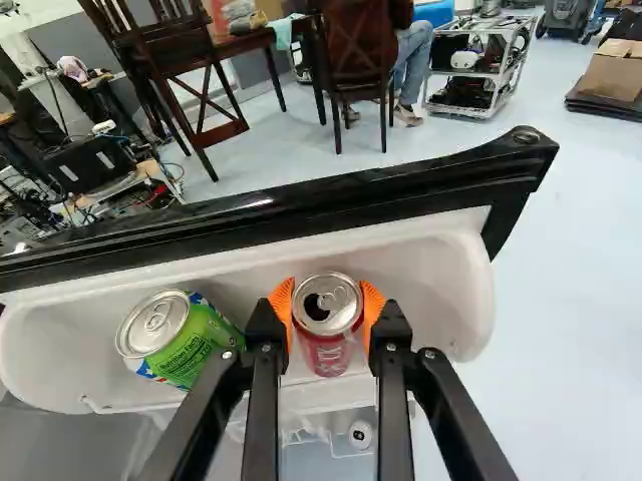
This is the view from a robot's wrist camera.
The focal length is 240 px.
1. Where along the depth axis is the chair at pixel (x=359, y=51), counting from the camera?
[1] 77.2 inches [2] 54.2 inches
2
2. Where along the depth axis is the red can at pixel (x=328, y=352), counting from the camera?
[1] 7.3 inches [2] 4.8 inches [3] 3.1 inches [4] 11.1 inches
1
3. Where along the depth axis is the fridge door at pixel (x=251, y=218), counting from the camera?
[1] 4.0 inches [2] 6.3 inches
2
4. Where along the depth axis is the spot at (x=269, y=79), counting from the camera?
[1] 265.1 inches [2] 182.3 inches [3] 125.3 inches
3
5. Where along the depth axis is the spot at (x=529, y=248), counting from the camera?
[1] 75.2 inches [2] 41.3 inches
2
6. Where along the depth axis is the spot at (x=330, y=382), counting from the camera?
[1] 15.3 inches [2] 9.6 inches
2
